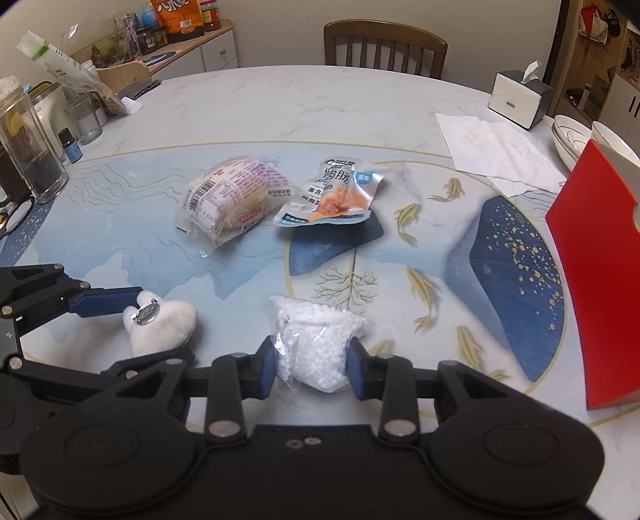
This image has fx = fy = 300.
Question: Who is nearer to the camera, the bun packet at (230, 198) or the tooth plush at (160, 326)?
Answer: The tooth plush.

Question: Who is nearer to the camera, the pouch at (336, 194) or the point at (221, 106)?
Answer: The pouch at (336, 194).

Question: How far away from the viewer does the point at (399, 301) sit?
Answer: Roughly 19.8 centimetres.

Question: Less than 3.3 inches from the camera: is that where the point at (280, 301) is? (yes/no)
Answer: No.

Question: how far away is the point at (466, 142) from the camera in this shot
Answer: Roughly 31.3 centimetres.

